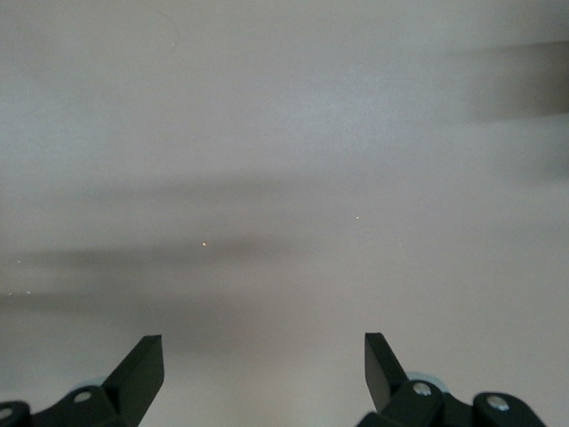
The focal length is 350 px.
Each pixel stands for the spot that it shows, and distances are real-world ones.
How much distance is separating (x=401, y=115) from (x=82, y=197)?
0.506 m

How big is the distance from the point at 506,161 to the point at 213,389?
1.977ft

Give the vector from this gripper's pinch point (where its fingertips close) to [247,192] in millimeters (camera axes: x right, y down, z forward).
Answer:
(-49, -94, 366)

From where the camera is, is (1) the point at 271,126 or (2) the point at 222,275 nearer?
(1) the point at 271,126

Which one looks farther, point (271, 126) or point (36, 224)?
point (36, 224)

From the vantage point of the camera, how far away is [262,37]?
0.487m

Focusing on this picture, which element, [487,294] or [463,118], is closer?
[463,118]

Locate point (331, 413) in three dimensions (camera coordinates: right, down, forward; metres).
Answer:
(0.078, 0.349, 0.601)

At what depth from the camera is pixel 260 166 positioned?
522 millimetres

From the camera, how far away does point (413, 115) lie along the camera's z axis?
0.502m

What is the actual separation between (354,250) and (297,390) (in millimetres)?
268

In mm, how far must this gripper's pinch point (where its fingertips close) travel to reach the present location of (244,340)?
445

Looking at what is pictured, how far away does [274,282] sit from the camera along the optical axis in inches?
21.93

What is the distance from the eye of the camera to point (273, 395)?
1.956 ft

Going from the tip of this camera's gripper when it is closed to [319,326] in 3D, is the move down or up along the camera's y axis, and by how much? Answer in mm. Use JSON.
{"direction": "down", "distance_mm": 124}

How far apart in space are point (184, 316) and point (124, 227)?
17.6 cm

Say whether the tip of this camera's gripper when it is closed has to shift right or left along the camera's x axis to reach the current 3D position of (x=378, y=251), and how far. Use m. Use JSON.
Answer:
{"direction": "right", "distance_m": 0.155}

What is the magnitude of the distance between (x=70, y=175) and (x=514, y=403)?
23.75 inches

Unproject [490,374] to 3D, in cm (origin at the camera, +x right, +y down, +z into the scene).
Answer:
(34.6, 27.0, 57.9)

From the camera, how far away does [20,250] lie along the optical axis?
55.7cm

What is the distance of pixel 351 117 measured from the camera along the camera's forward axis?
0.505 meters

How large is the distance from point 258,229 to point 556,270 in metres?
0.477

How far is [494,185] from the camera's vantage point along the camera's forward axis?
0.518 meters

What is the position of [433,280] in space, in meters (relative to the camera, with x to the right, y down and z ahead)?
(0.235, 0.105, 0.550)

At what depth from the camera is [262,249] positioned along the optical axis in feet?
1.794
